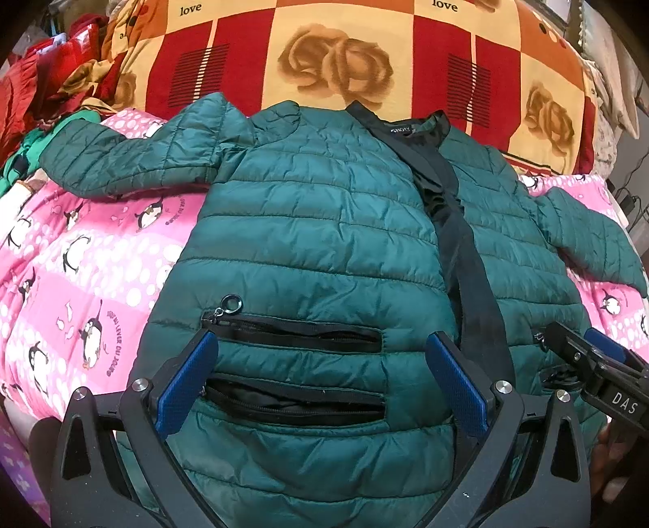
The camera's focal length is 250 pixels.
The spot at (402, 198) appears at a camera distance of 9.2 in.
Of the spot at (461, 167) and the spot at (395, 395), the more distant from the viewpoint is the spot at (461, 167).
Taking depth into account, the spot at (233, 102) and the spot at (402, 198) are 13.8 in apart.
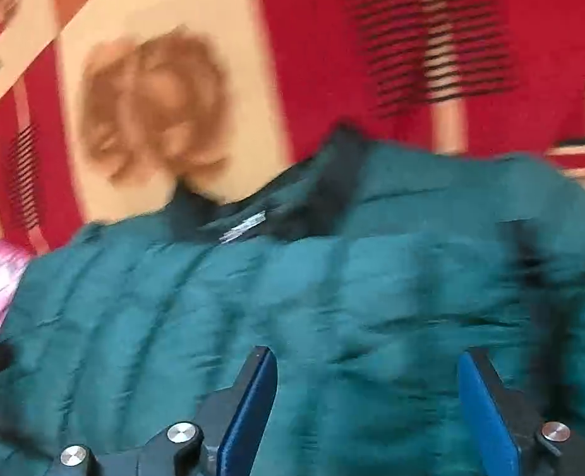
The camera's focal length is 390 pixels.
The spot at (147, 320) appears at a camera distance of 8.5 in.
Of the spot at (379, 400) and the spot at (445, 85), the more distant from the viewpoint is the spot at (445, 85).
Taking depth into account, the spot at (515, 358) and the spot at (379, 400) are 2.4 in apart.
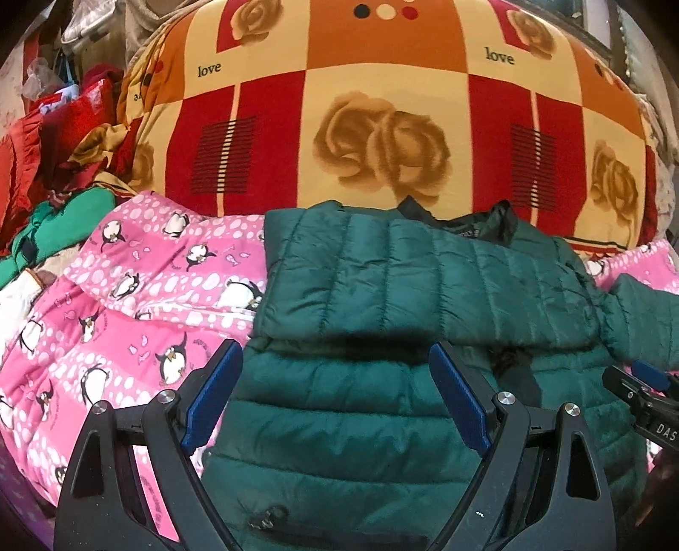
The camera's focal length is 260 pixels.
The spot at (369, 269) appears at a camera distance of 9.1 in.
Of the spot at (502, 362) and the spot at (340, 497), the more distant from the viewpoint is the spot at (502, 362).
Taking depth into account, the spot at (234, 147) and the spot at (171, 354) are 13.2 in apart.
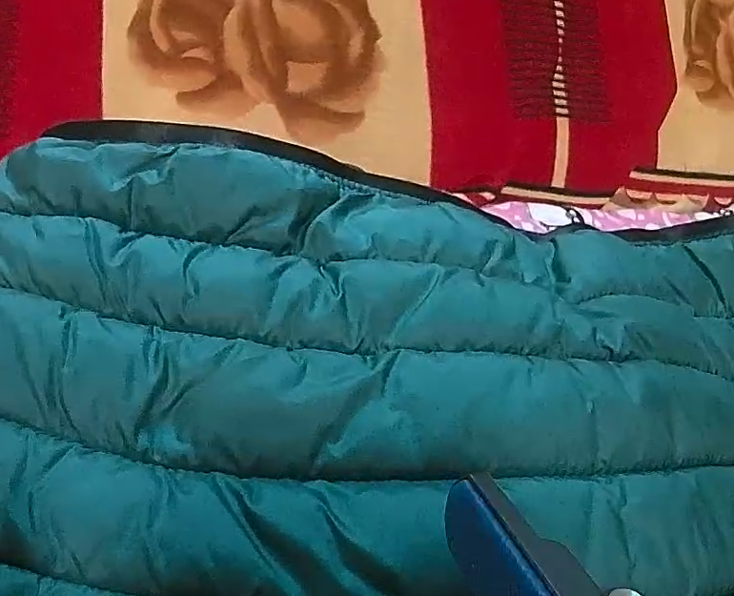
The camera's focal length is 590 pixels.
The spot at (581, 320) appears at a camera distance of 7.7 in.
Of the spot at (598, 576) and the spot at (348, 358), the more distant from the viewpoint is the spot at (348, 358).
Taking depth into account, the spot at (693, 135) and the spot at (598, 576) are 20.2 in apart.
